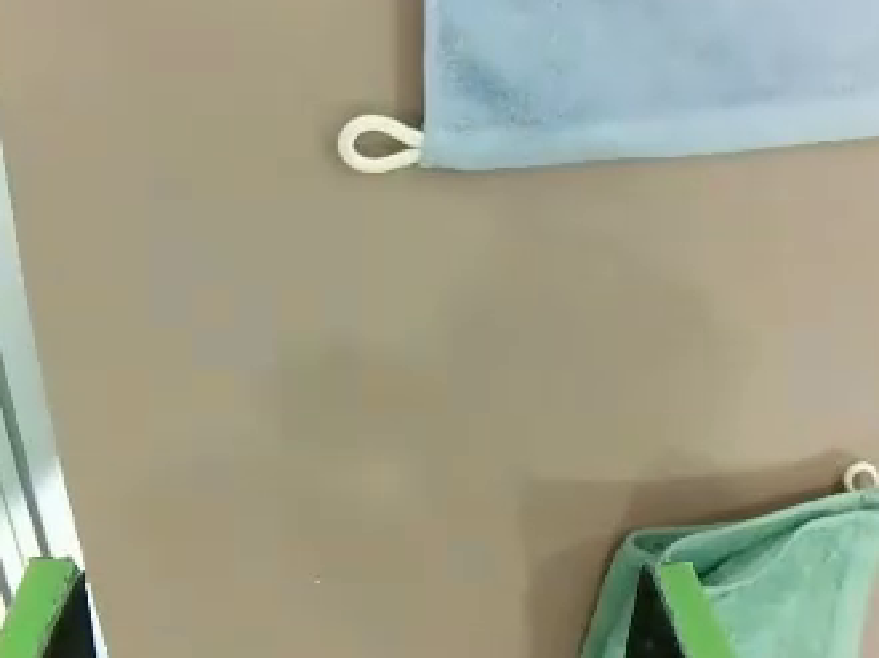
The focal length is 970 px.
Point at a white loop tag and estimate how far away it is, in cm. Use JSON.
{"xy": [358, 126], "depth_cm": 34.5}
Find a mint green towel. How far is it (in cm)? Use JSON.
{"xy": [784, 576], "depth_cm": 43.3}
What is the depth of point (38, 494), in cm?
50.2
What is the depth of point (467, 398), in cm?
39.0
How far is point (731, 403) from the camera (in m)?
0.424
